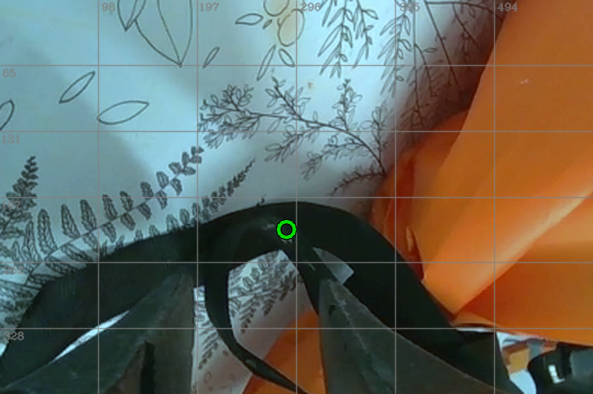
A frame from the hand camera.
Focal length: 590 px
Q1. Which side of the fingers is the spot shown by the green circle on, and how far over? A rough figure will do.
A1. 1 cm right.

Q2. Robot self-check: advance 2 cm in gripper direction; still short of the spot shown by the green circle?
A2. Yes.

